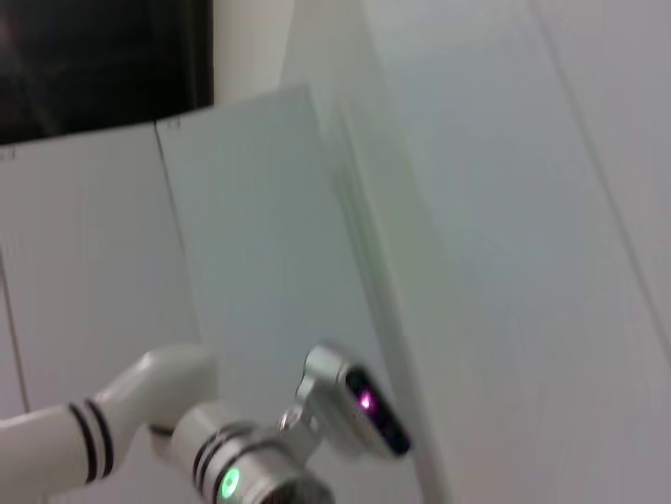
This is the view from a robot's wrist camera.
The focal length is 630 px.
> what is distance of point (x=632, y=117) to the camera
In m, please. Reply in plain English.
Point (x=632, y=117) lies at roughly 0.50 m from the camera.
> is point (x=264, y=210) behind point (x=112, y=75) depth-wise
No.
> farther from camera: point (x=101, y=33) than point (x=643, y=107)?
Yes.
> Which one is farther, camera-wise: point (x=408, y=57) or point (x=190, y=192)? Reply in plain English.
Between point (x=190, y=192) and point (x=408, y=57), the one that lies farther from the camera is point (x=190, y=192).
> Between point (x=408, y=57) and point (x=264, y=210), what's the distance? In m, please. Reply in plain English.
In the real scene, point (x=408, y=57) and point (x=264, y=210) are separated by 0.56 m, point to point.
